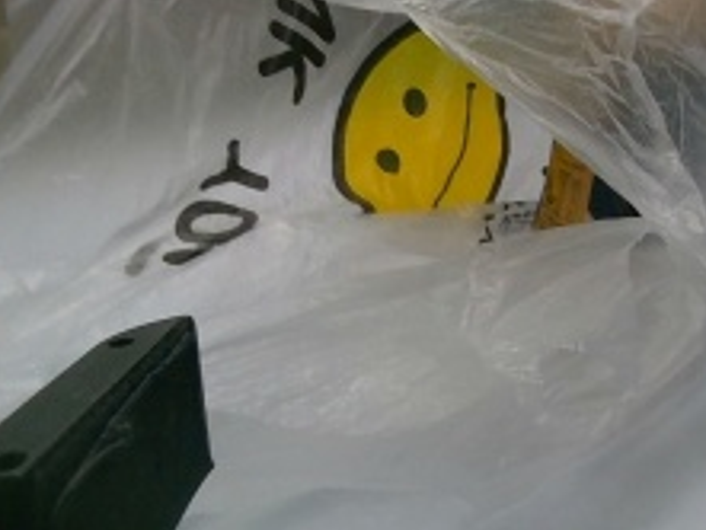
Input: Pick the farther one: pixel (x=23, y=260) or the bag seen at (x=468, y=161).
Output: It's the bag seen at (x=468, y=161).
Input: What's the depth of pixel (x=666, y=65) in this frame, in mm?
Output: It's about 152 millimeters away.
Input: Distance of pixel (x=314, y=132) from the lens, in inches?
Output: It's 10.9 inches away.
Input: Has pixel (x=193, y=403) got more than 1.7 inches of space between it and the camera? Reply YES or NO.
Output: YES
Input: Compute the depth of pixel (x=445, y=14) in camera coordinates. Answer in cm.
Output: Close to 16.3 centimeters.
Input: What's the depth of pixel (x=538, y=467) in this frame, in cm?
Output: The camera is 21.5 centimeters from pixel (x=538, y=467).
